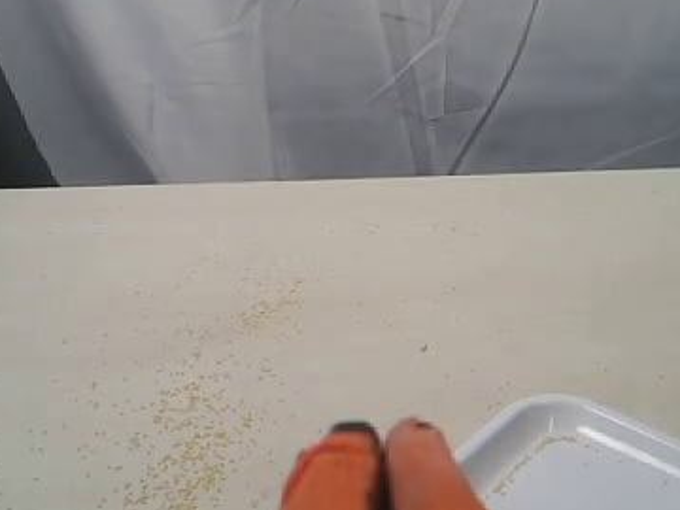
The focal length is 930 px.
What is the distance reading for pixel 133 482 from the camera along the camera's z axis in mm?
409

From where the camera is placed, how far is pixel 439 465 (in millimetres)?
102

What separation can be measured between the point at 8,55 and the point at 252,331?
422mm

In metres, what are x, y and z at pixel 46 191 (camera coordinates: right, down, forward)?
(-0.213, -0.046, 0.686)

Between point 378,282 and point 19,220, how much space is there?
260 millimetres

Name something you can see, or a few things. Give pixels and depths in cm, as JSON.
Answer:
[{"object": "tray", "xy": [626, 490], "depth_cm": 39.0}, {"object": "tabletop", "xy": [182, 461], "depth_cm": 41.9}]

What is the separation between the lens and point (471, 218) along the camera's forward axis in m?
0.627

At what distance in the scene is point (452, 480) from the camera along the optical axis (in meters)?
0.099

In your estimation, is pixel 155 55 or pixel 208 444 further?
pixel 155 55

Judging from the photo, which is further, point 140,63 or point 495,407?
point 140,63

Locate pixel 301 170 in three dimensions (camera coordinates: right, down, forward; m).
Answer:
(-0.035, -0.077, 0.845)

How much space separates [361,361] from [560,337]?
0.109m

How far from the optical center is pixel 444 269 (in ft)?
1.861

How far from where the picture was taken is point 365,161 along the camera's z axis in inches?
33.08

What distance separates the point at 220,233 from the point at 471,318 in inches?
7.42

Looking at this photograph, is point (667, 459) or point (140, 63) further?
point (140, 63)

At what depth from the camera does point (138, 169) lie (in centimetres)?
84.8

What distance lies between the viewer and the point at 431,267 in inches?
22.44
